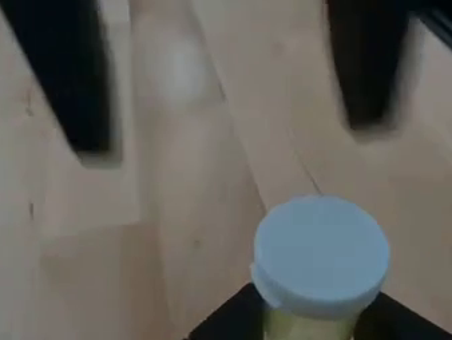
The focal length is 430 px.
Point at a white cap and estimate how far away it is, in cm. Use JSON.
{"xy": [321, 245], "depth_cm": 8.8}
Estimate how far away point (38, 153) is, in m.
0.21
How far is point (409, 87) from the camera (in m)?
0.26
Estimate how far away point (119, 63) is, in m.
0.27
